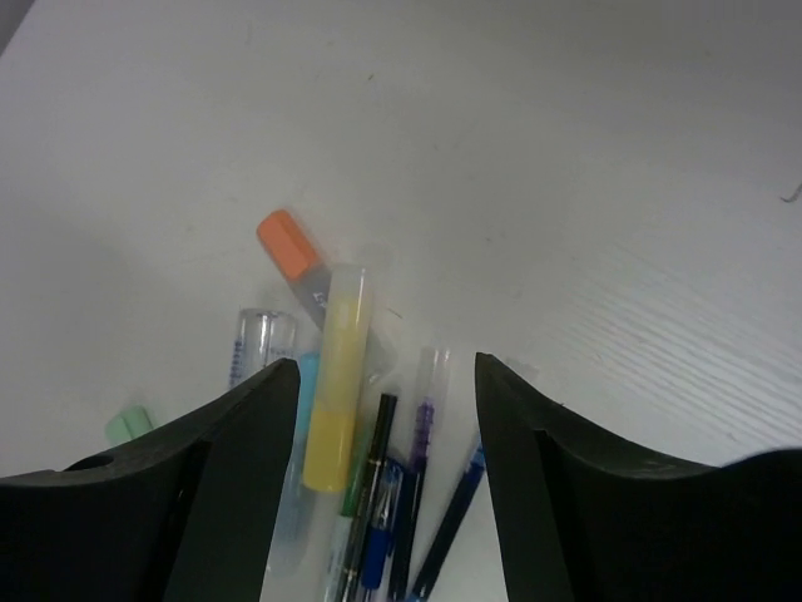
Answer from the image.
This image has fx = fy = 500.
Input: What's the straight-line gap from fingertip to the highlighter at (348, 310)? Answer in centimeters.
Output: 12.1
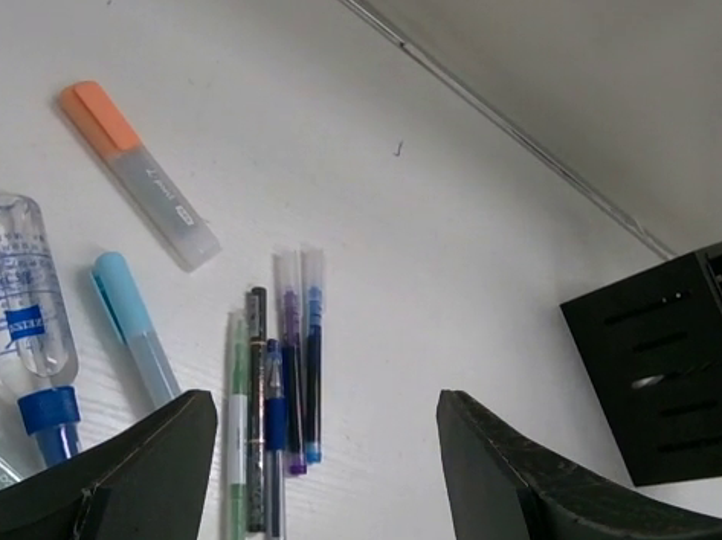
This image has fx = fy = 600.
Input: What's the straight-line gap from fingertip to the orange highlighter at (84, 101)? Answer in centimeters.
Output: 25.6
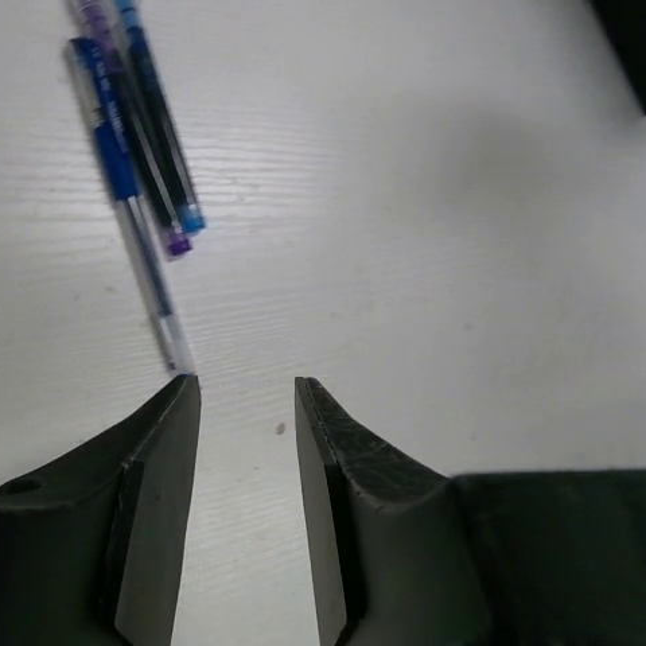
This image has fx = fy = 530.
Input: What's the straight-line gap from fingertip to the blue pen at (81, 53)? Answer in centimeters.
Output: 15.1
